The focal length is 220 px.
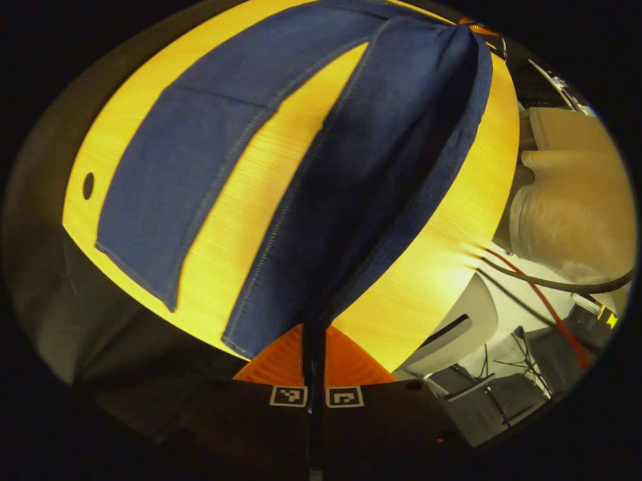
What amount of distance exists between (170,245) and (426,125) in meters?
0.230

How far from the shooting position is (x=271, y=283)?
0.153 m

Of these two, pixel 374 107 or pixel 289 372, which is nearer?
pixel 289 372

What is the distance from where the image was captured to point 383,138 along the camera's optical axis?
0.125 meters

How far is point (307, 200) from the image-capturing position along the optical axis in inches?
5.46

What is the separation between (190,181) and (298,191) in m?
0.089

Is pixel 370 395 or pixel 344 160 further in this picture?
pixel 344 160

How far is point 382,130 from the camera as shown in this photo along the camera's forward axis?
0.405 feet

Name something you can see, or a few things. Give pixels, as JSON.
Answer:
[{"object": "jeans", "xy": [358, 180]}, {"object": "table", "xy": [238, 220]}]

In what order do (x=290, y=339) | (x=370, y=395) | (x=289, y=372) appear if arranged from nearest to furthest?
(x=370, y=395) < (x=289, y=372) < (x=290, y=339)

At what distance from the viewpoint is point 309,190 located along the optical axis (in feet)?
0.451

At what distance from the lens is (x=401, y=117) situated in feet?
0.393

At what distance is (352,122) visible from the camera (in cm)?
12.5

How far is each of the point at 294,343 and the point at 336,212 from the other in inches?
3.74

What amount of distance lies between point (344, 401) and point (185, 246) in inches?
6.59

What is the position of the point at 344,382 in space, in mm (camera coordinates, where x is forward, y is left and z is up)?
(71, -10, -68)

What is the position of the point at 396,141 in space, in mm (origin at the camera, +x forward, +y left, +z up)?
(124, -51, 76)

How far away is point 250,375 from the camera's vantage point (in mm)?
74
